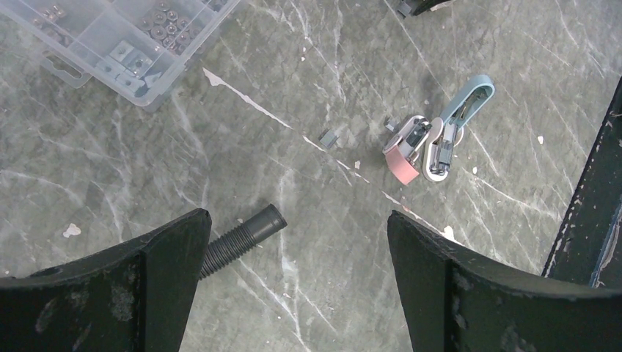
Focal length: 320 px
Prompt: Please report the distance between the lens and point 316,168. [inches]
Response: 12.4 in

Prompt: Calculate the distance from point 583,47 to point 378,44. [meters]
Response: 0.302 m

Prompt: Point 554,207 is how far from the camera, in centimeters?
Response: 37.8 cm

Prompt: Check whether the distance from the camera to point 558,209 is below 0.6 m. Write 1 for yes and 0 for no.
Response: 1

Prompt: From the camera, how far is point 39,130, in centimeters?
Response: 26.2 cm

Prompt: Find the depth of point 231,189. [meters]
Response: 0.294 m

